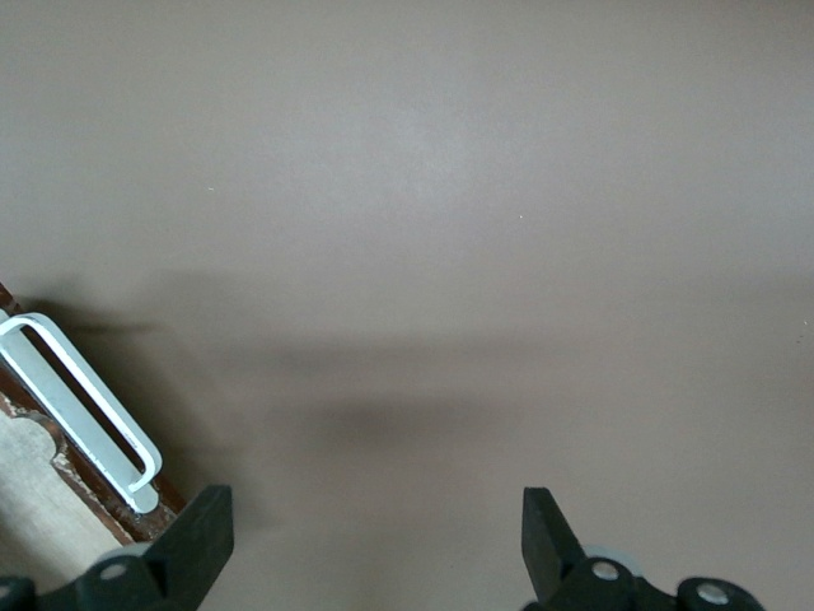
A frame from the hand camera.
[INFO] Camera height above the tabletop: 0.54 meters
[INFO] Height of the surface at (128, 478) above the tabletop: 0.16 meters
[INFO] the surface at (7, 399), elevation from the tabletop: 0.18 meters
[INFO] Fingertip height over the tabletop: 0.39 meters
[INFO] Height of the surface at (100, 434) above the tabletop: 0.16 meters
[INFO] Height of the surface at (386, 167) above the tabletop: 0.00 meters
